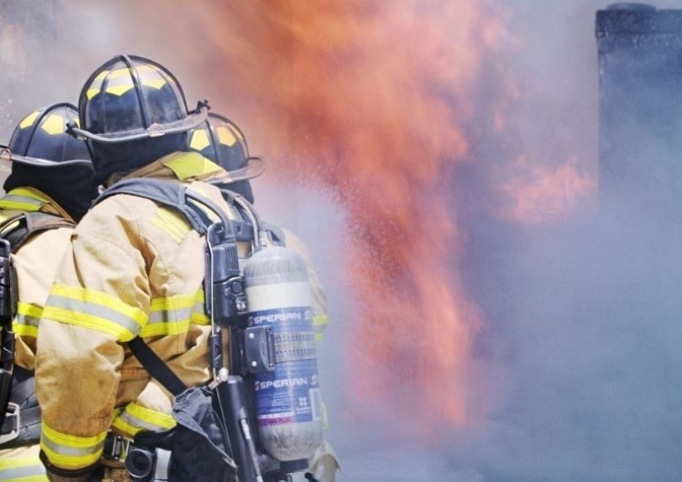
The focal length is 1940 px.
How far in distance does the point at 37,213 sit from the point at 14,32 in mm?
6137

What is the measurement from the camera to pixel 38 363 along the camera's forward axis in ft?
18.2

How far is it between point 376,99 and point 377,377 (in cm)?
266

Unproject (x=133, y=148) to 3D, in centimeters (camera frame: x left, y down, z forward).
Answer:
(71, -31, 662)

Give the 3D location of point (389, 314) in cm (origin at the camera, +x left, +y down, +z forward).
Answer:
(-47, 71, 1873)

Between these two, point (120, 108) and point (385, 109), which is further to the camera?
point (385, 109)

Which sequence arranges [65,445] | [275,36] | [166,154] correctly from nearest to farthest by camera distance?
[65,445] → [166,154] → [275,36]

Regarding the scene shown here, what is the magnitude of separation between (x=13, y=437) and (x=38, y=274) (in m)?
0.61

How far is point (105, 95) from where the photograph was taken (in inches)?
259

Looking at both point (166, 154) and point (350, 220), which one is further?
point (350, 220)

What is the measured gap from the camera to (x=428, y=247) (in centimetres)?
1869

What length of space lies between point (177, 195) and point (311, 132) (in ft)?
40.8

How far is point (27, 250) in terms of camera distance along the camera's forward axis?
7.25 metres

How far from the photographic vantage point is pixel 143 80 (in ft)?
21.9

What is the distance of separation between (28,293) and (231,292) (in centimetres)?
132

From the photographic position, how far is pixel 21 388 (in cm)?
702

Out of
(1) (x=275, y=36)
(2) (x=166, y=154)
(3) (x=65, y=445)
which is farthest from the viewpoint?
(1) (x=275, y=36)

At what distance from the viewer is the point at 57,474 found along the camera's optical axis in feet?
19.0

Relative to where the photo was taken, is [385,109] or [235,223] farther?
[385,109]

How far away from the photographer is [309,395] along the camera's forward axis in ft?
19.6

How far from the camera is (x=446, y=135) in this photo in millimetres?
18641

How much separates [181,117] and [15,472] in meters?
1.40

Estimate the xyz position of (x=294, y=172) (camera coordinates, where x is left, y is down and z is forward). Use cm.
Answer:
(44, -65, 1827)
